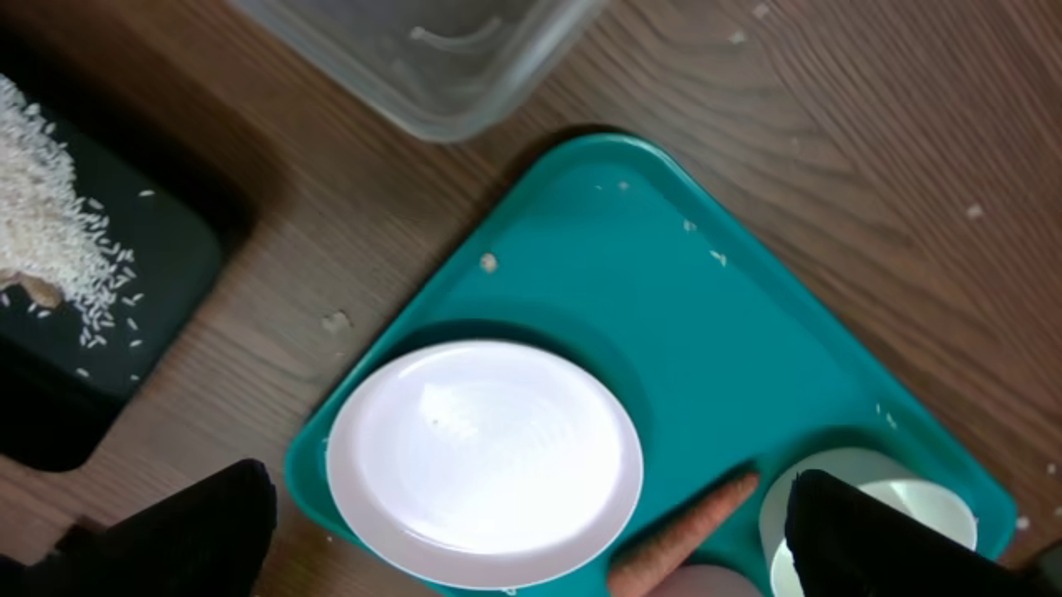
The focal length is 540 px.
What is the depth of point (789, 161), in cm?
27.4
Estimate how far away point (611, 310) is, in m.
0.301
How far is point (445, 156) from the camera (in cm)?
26.9
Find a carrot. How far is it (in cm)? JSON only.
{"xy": [643, 566], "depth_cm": 34.9}
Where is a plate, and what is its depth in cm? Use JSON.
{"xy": [485, 455], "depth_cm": 33.1}
